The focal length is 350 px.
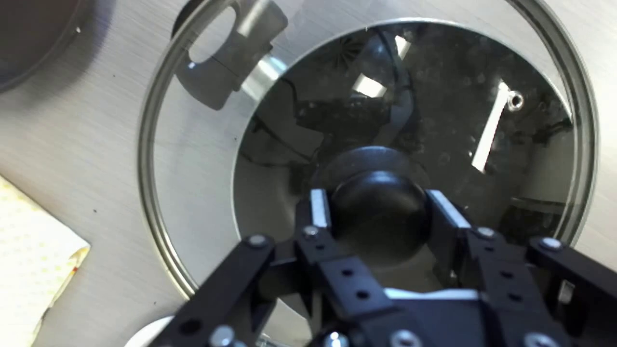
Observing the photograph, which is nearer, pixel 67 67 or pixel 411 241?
pixel 411 241

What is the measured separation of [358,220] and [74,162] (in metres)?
0.357

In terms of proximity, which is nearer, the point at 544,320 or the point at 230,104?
the point at 544,320

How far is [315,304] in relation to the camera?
11.1 cm

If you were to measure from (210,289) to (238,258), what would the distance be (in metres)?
0.015

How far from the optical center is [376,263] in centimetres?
15.6

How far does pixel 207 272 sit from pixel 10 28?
0.308 meters

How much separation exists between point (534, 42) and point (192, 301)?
1.154 ft

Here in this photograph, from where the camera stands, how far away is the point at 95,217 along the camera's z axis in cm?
39.5

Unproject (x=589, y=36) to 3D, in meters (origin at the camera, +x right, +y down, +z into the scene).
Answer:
(0.245, -0.122, 0.311)

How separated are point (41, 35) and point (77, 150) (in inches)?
4.46

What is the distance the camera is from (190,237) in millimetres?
395

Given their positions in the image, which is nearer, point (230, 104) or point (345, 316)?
point (345, 316)

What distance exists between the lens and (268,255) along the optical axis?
0.112 m

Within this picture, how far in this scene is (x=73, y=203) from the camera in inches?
15.44

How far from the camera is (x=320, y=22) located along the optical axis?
0.322 m

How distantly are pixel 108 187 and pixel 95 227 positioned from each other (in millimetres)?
54

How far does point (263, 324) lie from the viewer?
0.378 feet

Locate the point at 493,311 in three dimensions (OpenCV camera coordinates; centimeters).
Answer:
(4.3, 3.2, 8.3)

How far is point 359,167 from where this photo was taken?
161 mm

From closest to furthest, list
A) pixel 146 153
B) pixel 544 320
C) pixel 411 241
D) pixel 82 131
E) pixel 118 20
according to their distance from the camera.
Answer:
pixel 544 320 → pixel 411 241 → pixel 146 153 → pixel 118 20 → pixel 82 131

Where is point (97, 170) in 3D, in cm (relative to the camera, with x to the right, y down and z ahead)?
(-22.9, -0.5, 38.0)

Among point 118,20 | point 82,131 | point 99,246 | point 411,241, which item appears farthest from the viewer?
point 99,246
